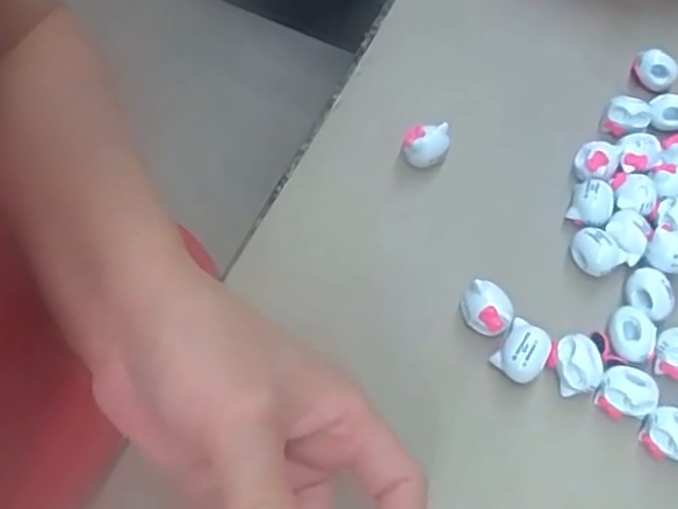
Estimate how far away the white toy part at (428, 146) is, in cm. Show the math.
Edge pixels: (400, 146), (449, 146)
Physical span ≈ 2.6 cm
Span in pixels = 449 − 400 = 49 px
Focal length ≈ 700 px
Depth = focal length × physical span ÷ span in pixels = 700 × 2.6 ÷ 49 = 37.1 cm
